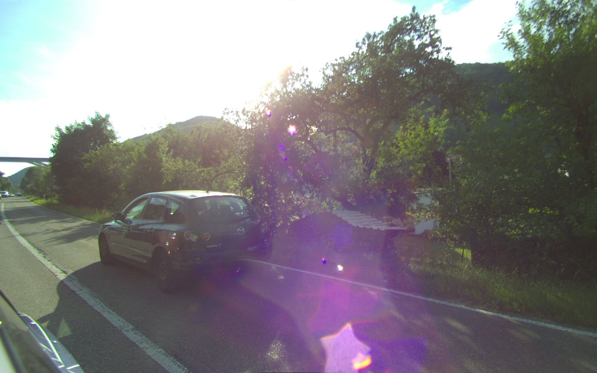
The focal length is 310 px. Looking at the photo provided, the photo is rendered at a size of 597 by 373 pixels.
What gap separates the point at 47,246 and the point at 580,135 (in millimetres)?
12548

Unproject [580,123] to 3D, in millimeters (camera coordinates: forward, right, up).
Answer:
(5257, 4852, 1025)

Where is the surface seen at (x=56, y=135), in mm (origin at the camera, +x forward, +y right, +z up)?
(27485, -21006, 4292)

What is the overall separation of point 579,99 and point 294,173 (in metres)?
6.06

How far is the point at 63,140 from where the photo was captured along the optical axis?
91.8 ft

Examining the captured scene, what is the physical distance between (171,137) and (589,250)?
23.8 metres

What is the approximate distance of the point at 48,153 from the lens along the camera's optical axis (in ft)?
90.9

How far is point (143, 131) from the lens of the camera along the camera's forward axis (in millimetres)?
24001

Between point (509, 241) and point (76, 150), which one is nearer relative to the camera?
point (509, 241)

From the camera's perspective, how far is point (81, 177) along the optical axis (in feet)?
84.2

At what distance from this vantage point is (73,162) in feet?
91.4

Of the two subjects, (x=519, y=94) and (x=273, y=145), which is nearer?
(x=519, y=94)

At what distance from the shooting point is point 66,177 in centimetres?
2767

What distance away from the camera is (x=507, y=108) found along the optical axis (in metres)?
6.12

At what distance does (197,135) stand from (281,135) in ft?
44.7

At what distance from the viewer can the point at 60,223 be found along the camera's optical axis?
47.6 ft

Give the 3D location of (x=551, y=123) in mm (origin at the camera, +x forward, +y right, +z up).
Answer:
(5727, 4749, 1119)

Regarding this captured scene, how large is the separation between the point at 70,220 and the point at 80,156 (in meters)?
14.9

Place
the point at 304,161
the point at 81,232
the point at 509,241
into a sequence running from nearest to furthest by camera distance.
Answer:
1. the point at 509,241
2. the point at 304,161
3. the point at 81,232

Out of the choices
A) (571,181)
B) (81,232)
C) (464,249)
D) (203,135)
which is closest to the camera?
(571,181)

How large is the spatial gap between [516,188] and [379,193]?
5334 millimetres

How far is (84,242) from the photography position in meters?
8.94

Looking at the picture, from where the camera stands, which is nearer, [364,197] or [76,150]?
[364,197]
